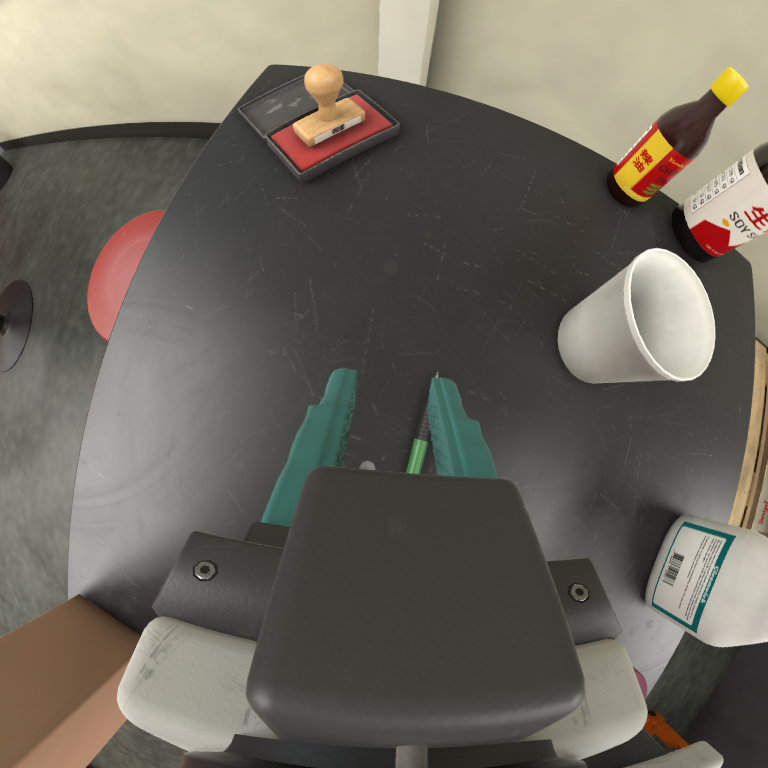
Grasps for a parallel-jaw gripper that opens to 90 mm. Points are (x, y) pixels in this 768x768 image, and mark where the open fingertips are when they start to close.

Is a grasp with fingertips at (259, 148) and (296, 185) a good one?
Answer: No

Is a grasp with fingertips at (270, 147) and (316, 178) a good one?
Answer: No

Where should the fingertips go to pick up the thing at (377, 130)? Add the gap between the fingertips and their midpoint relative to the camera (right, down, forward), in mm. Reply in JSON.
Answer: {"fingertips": [[295, 112], [355, 80]], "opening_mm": 63, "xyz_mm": [-48, -240, 232]}

